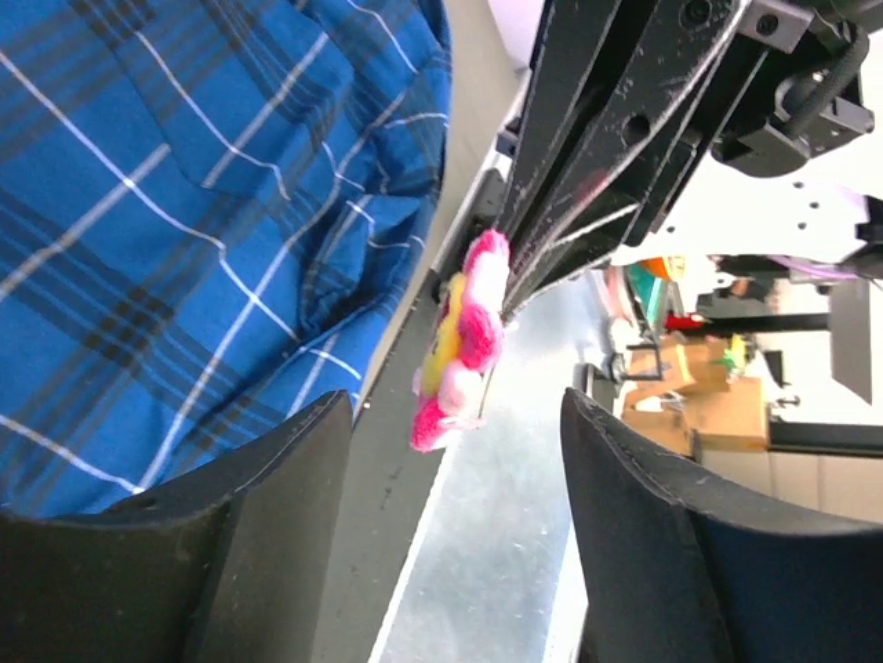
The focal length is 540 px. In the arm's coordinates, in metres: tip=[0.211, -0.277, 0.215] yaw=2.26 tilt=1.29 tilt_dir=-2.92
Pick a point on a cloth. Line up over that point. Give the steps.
Cloth: pixel (222, 165)
Going straight down, the gripper lands at: (114, 408)
Offset right in the image: about 0.045 m
Offset up in the image: about 0.141 m
Image right, in the arm's axes = (cos(yaw), sin(yaw)) = (cos(2.26), sin(2.26)) = (-0.636, 0.772)
Image up, in the arm's axes = (-sin(yaw), cos(yaw)) = (-0.772, -0.636)
Move = offset right * image right + offset up * image up = 0.045 * (-0.636, 0.772) + 0.141 * (-0.772, -0.636) = (-0.137, -0.055) m
New position = tip + move = (0.211, -0.277) + (-0.137, -0.055) = (0.074, -0.332) m
Length of the move = sqrt((-0.137)^2 + (-0.055)^2) = 0.148 m
Lined up already (within 0.02 m)? 0.148 >= 0.02, so no
